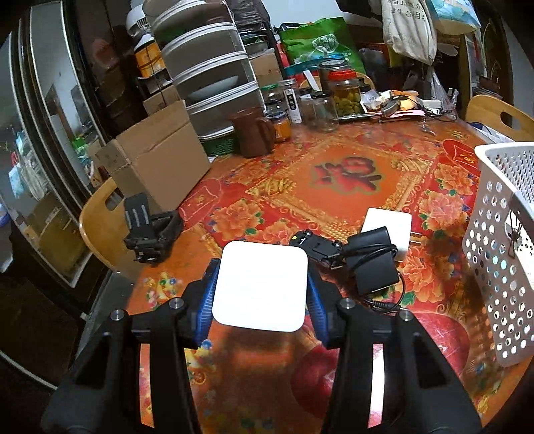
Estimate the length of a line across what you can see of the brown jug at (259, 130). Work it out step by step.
Actual size ≈ 9.3 cm
Edge pixels: (237, 138), (273, 126)
Size in the image = √((273 - 237)² + (138 - 126)²) = 38 px
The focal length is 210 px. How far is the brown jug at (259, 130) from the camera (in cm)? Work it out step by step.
Distance = focal length · actual size / size in the image = 210 · 9.3 / 38 = 51.4 cm
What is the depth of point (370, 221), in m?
0.209
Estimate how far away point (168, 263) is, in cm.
31.5
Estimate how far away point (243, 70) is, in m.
0.499
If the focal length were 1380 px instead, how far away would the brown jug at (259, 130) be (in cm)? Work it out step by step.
Distance = focal length · actual size / size in the image = 1380 · 9.3 / 38 = 337.7 cm
